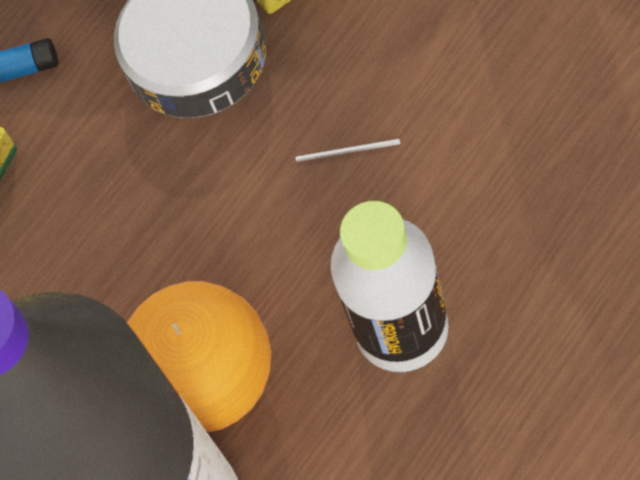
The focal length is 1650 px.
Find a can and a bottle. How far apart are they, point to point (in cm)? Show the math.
Can: pixel (190, 53), depth ≈ 93.7 cm
Bottle: pixel (389, 288), depth ≈ 78.8 cm
Difference in the image plane ≈ 16.8 cm
Depth difference = 93.7 - 78.8 = 14.9 cm
Distance = √(difference in the image plane² + depth difference²) = √(16.8² + 14.9²) = 22.5 cm
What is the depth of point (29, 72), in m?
0.981
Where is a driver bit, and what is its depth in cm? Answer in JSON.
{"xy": [348, 150], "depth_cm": 93.3}
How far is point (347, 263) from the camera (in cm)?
79.0
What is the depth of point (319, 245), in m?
0.914
